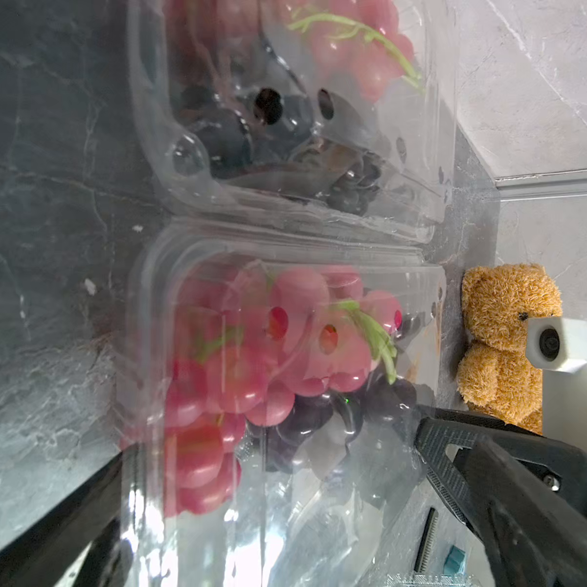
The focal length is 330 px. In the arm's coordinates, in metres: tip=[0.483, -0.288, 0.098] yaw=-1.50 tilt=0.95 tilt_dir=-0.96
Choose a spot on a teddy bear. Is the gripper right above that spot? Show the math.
Teddy bear: pixel (509, 294)
Where the gripper would land: (174, 399)
Gap right in the image ~ 0.414 m
Gap up in the image ~ 0.022 m
Image right, in the arm's axes = (cos(yaw), sin(yaw)) = (cos(-1.50), sin(-1.50)) = (0.071, -0.997)
Image up, in the arm's axes = (-sin(yaw), cos(yaw)) = (0.997, 0.071)
Move = gap right * image right + gap up * image up = 0.414 * (0.071, -0.997) + 0.022 * (0.997, 0.071) = (0.051, -0.411) m
New position = tip + move = (0.483, -0.288) + (0.051, -0.411) = (0.534, -0.699) m
Length of the move = sqrt(0.051**2 + (-0.411)**2) = 0.414 m
Lined up (within 0.02 m)? 0.414 >= 0.02, so no
